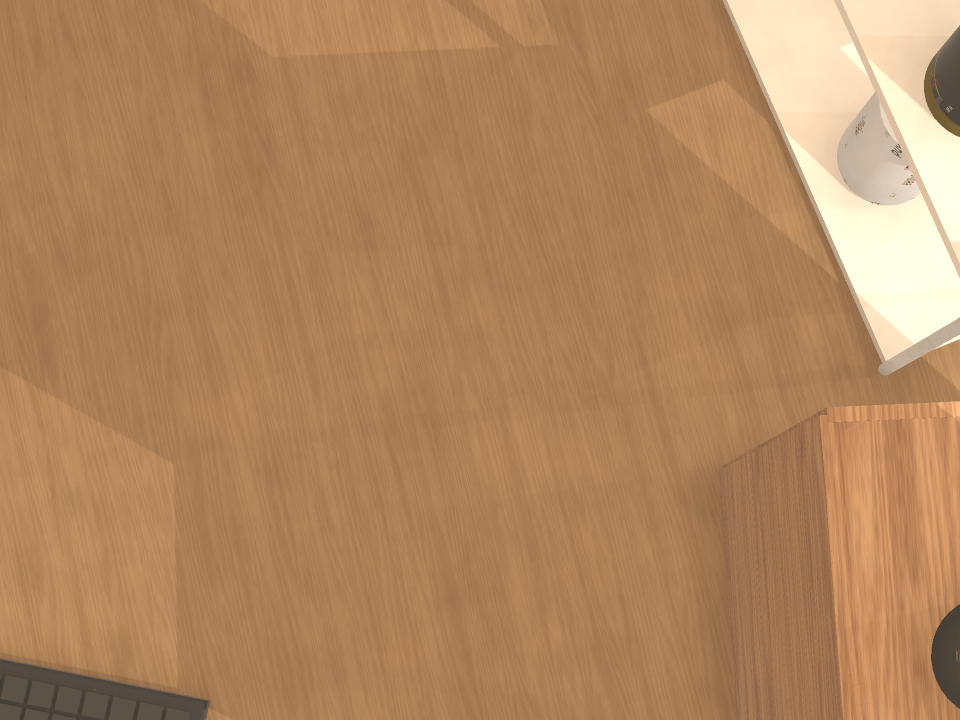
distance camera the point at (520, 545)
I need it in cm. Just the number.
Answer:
114.1
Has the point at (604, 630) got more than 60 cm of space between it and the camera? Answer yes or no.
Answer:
Yes.
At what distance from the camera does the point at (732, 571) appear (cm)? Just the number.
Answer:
110.9
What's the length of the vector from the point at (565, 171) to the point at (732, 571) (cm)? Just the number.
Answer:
31.3
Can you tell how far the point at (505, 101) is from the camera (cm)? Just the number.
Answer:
119.0
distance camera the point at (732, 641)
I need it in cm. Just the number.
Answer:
112.3
